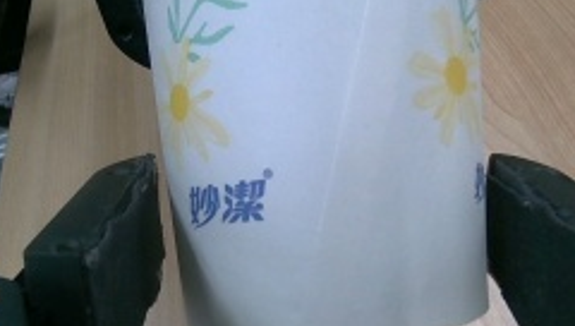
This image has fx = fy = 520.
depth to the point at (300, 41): 0.065 m.
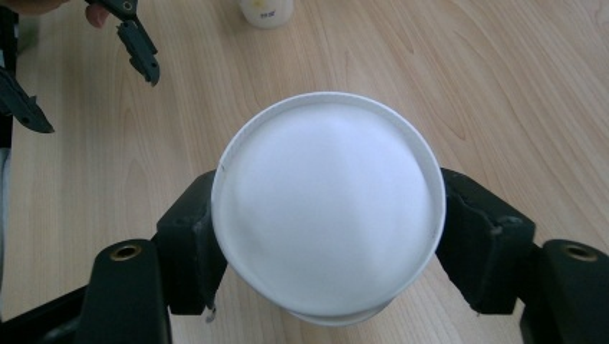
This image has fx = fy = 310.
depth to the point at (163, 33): 0.342 m.
